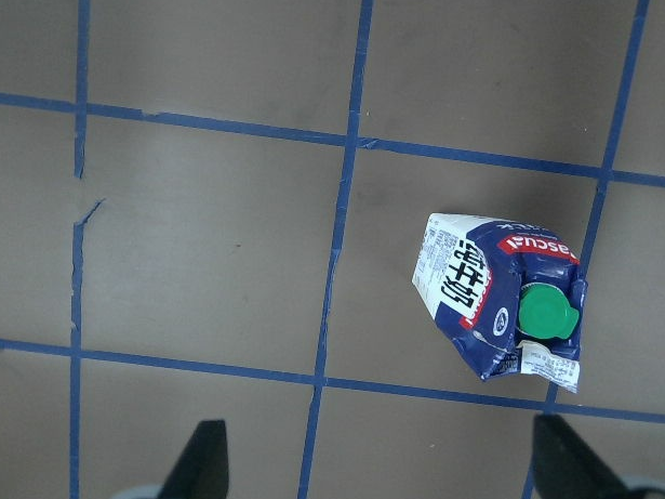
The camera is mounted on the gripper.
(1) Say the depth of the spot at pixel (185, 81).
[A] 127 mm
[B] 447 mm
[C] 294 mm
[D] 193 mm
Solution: B
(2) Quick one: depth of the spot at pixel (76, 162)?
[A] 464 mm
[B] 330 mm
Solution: A
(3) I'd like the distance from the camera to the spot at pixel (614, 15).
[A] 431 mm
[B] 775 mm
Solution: A
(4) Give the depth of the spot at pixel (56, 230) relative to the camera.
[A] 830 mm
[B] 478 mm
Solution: B
